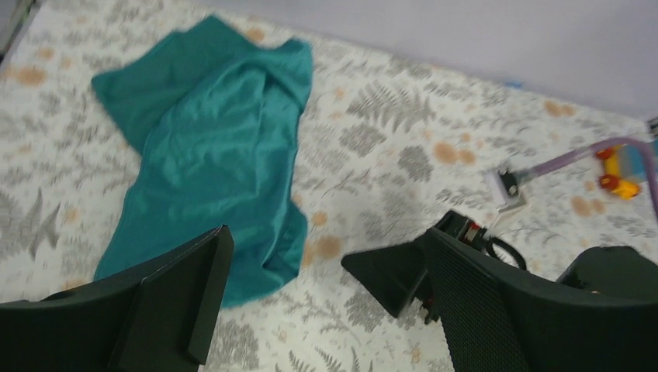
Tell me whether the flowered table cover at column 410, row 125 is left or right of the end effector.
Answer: right
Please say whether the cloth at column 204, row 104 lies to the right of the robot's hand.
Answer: nope
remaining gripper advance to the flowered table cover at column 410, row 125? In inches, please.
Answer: about 13 inches
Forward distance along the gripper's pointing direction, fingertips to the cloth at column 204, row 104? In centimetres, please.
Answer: about 27 centimetres
